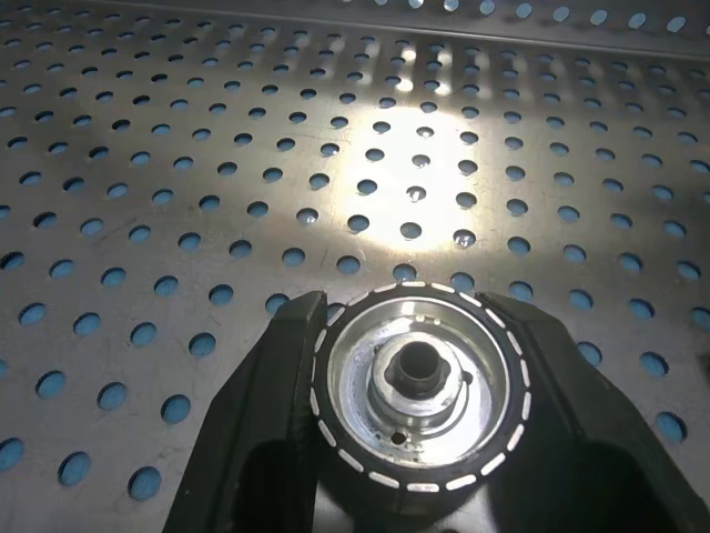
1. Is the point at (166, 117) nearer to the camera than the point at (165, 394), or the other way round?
point at (165, 394)
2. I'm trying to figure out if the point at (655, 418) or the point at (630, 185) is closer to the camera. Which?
point at (655, 418)
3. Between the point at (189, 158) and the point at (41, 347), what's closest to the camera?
point at (41, 347)
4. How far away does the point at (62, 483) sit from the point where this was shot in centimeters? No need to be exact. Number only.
9
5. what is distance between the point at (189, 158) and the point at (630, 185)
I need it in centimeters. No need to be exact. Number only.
16
